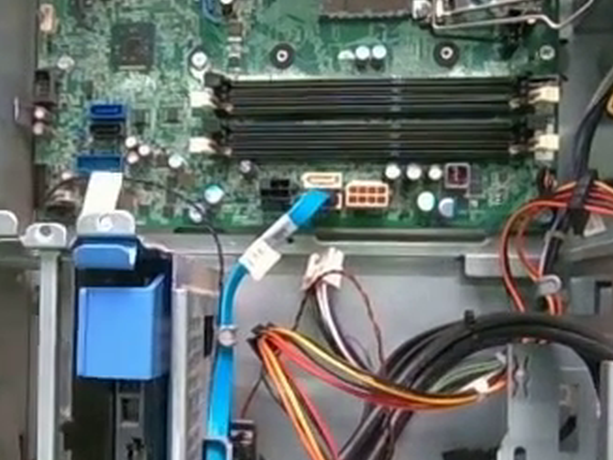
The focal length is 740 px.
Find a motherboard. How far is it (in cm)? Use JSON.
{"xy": [282, 14], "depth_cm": 34.8}
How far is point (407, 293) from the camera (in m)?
0.348
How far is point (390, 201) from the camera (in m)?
0.338
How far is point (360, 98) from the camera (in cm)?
33.7
